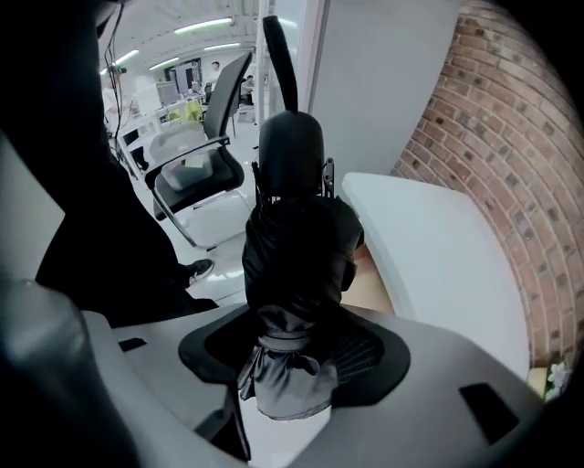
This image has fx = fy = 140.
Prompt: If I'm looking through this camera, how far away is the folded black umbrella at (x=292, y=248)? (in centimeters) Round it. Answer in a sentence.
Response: From the viewpoint of this photo, the folded black umbrella at (x=292, y=248) is 7cm away.

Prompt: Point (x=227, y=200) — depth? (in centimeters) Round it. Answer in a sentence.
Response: From the viewpoint of this photo, point (x=227, y=200) is 98cm away.

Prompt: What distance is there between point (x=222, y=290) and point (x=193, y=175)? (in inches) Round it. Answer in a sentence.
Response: A string stretched from point (x=222, y=290) to point (x=193, y=175) would measure 23in.

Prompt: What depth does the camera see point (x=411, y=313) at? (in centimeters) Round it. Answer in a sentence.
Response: Point (x=411, y=313) lies at roughly 9cm from the camera.

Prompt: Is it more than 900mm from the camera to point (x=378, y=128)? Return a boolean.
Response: False

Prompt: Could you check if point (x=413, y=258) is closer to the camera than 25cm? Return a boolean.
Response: True

